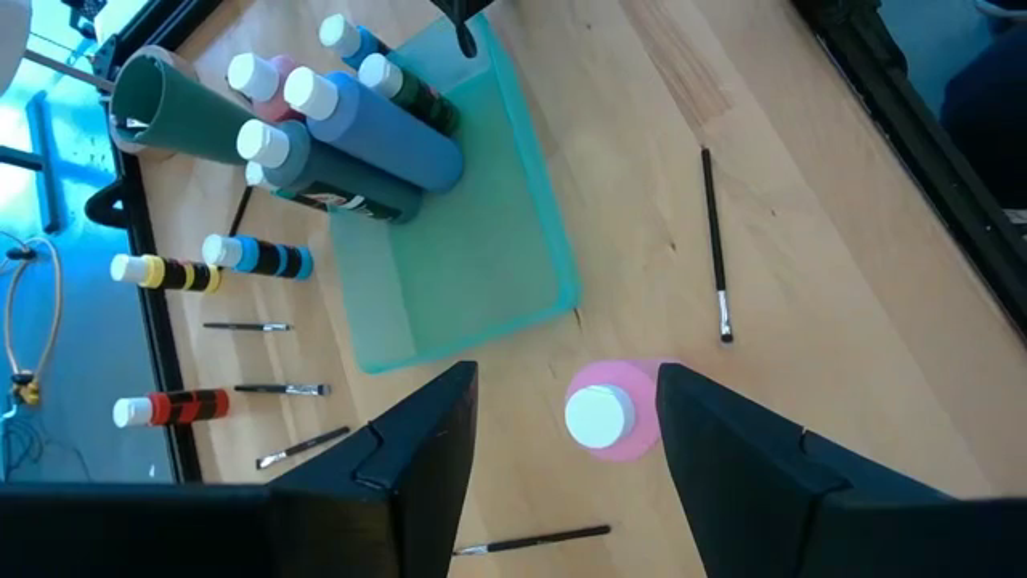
Query: Confirm or deny: the purple bottle near x=355, y=121 is wider than 80 mm.
(A) Yes (B) No
Result: (B)
Query: Please give distance of the purple bottle near x=355, y=121 from the pink bottle near x=259, y=74.
(A) 79 mm (B) 40 mm
Result: (A)
Query: How far does the purple bottle near x=355, y=121 lie from the point of view of this shot?
(A) 530 mm (B) 353 mm
Result: (B)
